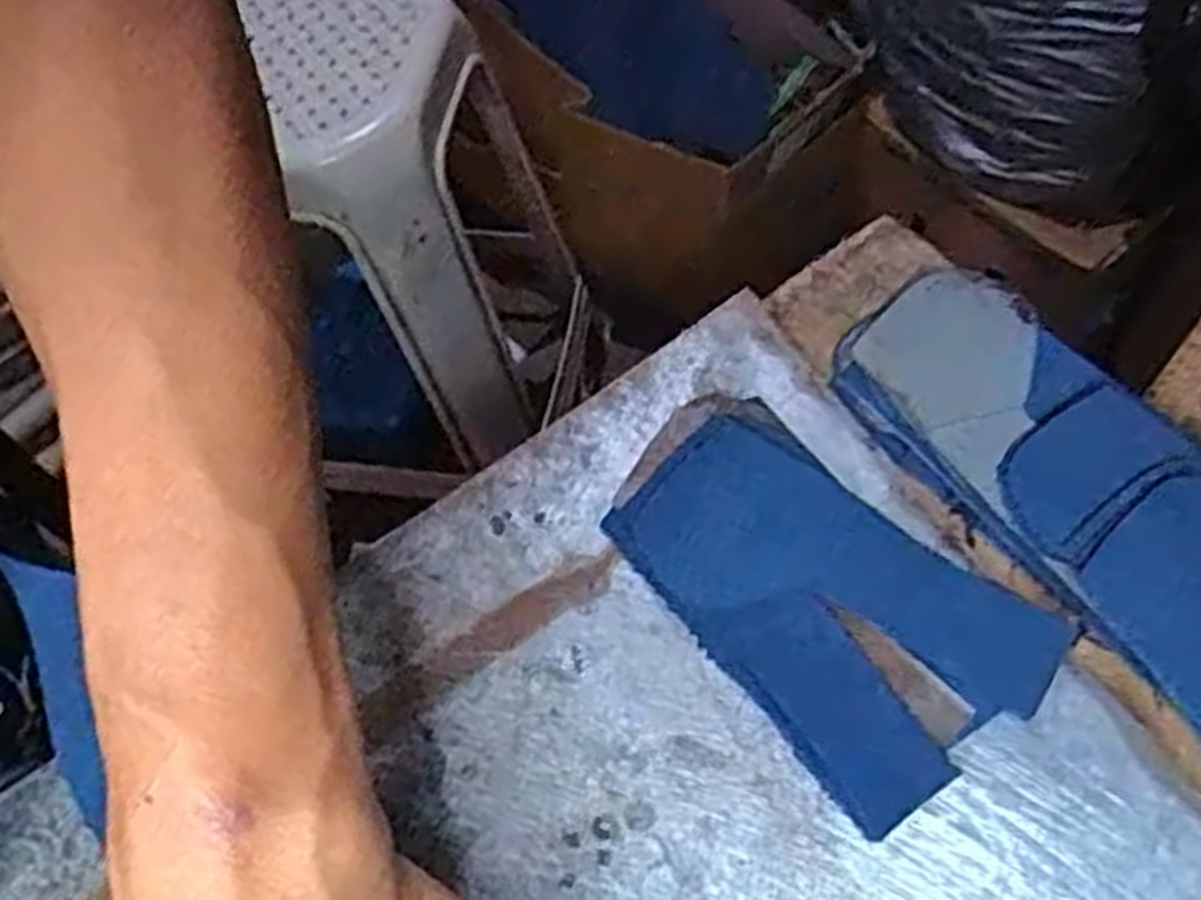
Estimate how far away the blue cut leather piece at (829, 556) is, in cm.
37.5
